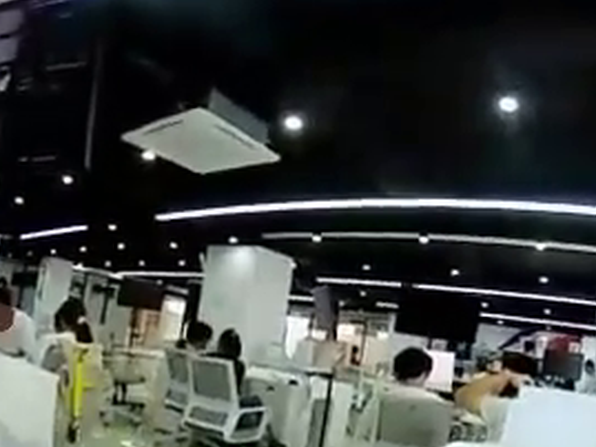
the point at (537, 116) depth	3.03 m
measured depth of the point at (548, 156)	3.45 m
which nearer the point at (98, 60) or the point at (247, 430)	the point at (98, 60)
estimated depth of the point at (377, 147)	3.94 m
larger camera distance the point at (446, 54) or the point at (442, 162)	the point at (442, 162)
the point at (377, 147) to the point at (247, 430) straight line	2.52 m
